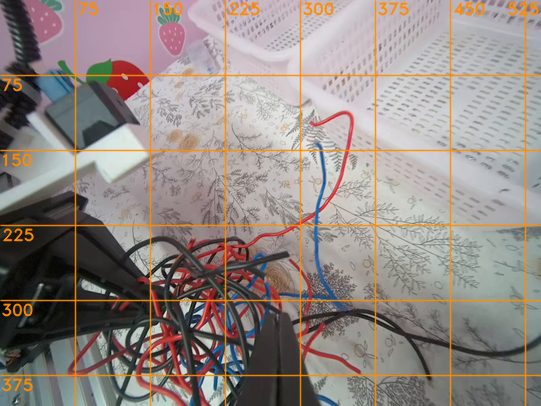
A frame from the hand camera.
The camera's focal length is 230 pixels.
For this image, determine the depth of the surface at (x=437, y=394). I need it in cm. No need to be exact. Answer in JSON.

{"estimate_cm": 17}

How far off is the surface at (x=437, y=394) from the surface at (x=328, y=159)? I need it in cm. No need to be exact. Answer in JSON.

{"estimate_cm": 23}

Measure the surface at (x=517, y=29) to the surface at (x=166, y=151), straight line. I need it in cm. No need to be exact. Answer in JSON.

{"estimate_cm": 53}

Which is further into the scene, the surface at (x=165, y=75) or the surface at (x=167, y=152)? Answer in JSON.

{"estimate": "surface at (x=165, y=75)"}

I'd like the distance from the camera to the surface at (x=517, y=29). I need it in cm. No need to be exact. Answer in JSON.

{"estimate_cm": 29}

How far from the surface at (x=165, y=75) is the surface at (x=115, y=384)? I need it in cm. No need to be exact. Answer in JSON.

{"estimate_cm": 52}

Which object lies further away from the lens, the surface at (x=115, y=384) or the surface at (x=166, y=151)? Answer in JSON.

{"estimate": "surface at (x=166, y=151)"}

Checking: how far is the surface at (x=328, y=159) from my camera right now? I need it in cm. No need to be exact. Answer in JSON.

{"estimate_cm": 30}

